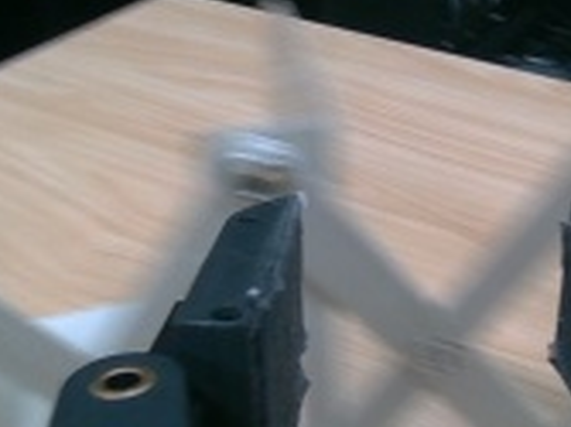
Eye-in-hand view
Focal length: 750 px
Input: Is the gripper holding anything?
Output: No clear grip is visible; the jaws are apart, with a blurry grey crossed-bar object in view between and behind them.
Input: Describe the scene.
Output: Black gripper jaws are seen close up over a surface with light wood grain. A blurry greyish object made of crossing bars, with a shiny rounded piece at one joint, lies across the view. The background beyond the surface is dark.
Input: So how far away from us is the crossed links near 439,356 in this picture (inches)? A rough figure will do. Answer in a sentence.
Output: The picture puts the crossed links near 439,356 at a depth of 7 inches.
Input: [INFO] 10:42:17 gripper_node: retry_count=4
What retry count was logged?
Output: 4 retries
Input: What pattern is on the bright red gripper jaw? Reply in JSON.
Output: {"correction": "The gripper jaw is black, not bright red", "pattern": "none visible"}
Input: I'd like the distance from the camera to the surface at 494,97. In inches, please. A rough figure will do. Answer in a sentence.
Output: The surface at 494,97 has a depth from the camera of 18 inches.
